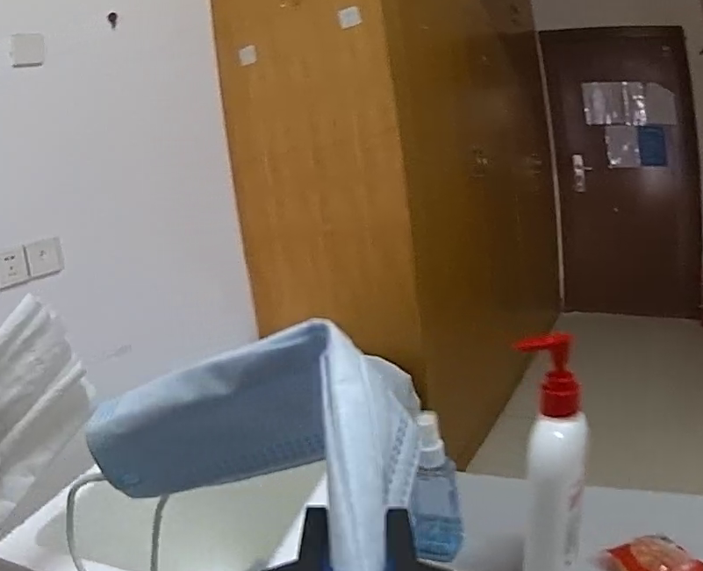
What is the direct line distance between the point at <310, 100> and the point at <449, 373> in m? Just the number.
0.9
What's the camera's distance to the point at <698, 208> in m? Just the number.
3.1
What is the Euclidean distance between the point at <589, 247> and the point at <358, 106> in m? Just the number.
2.7
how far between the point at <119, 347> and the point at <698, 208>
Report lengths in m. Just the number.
3.5
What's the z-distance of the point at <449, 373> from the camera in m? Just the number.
1.7
